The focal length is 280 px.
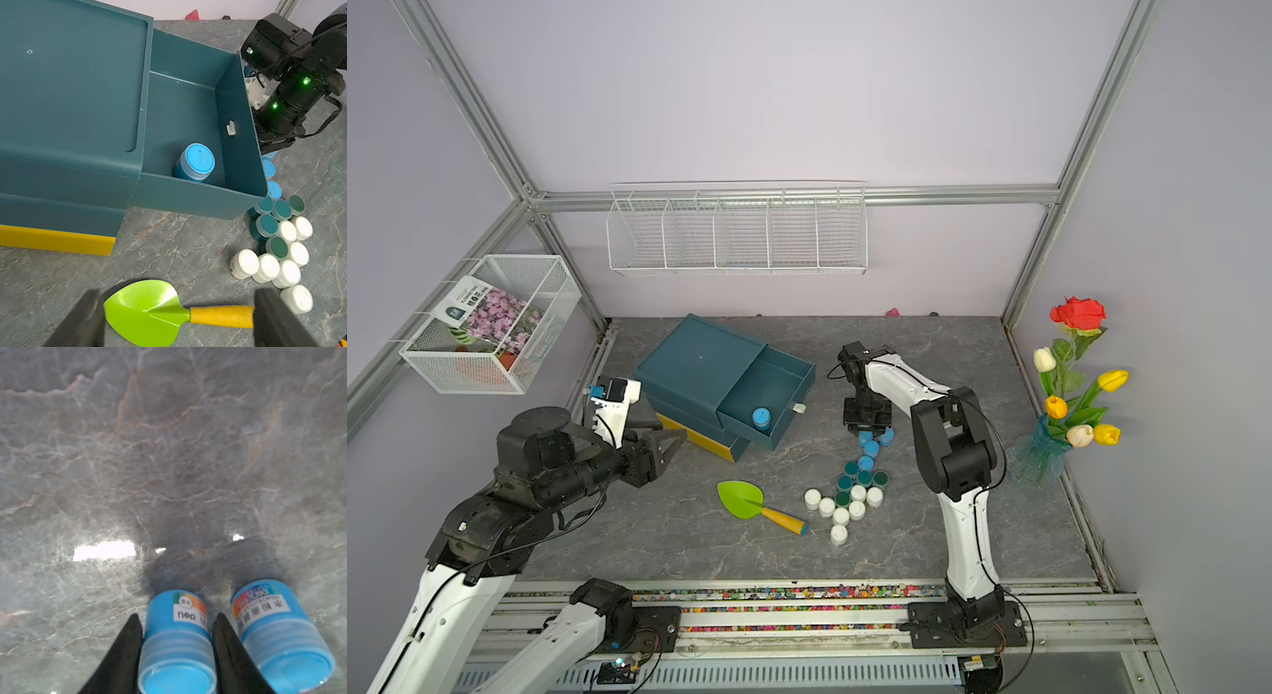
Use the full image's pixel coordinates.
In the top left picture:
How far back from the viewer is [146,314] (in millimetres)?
369

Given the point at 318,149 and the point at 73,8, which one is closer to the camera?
the point at 73,8

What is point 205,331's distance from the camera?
0.386m

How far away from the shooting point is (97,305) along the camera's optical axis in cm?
9.2

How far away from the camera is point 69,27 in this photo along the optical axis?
0.833ft

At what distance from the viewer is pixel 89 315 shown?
3.40 inches

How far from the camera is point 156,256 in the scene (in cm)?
41.0

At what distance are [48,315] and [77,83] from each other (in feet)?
0.848

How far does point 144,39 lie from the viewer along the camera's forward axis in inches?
10.94

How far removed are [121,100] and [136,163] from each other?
2.33 inches

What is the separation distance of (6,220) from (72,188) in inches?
4.21

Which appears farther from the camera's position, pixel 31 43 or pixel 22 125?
pixel 31 43

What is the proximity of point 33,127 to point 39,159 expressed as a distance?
0.023 metres

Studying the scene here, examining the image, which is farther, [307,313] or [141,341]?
[307,313]

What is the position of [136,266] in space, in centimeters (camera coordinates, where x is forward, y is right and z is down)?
(39.5, -5.0, 11.7)

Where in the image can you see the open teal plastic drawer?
[242, 141]

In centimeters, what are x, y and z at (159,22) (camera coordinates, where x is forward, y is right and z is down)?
(67.9, -3.5, -35.9)

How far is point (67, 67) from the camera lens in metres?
0.233
